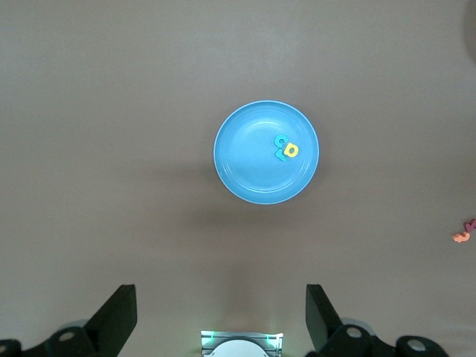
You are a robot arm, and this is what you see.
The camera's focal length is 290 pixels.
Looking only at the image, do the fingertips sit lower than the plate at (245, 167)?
Yes.
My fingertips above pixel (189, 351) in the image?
Yes.
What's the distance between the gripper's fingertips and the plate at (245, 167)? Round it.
16 in.
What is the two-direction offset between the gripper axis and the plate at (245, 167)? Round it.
Right: 1 in; up: 2 in.
